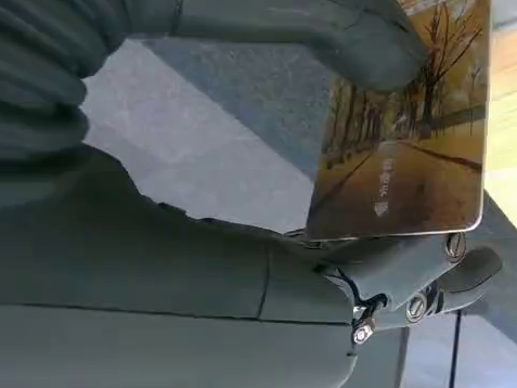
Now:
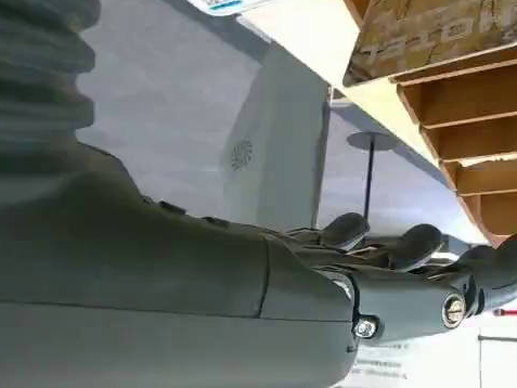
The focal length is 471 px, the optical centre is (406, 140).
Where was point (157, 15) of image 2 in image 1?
[260, 160]
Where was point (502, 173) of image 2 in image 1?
out of view
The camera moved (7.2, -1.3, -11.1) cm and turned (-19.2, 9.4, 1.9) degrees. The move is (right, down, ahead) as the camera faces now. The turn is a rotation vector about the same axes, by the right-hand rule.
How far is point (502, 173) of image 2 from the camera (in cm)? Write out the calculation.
Match in image 1: out of view, so can't triangulate
Depth: about 24.5 cm
